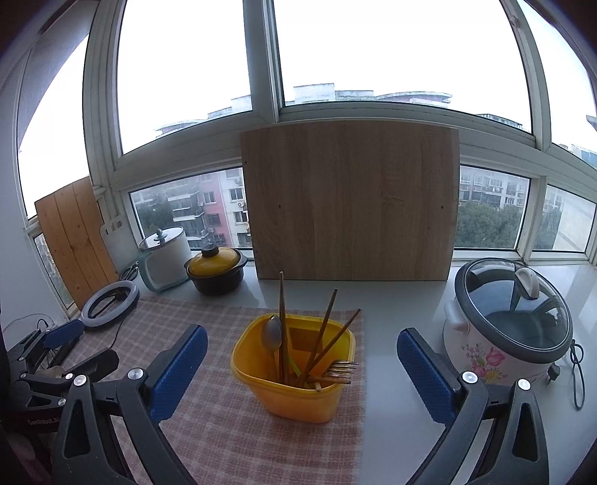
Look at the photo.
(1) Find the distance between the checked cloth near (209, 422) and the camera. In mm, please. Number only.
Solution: 289
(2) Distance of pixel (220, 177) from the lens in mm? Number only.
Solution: 674
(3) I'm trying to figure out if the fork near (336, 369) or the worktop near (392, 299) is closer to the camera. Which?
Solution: fork
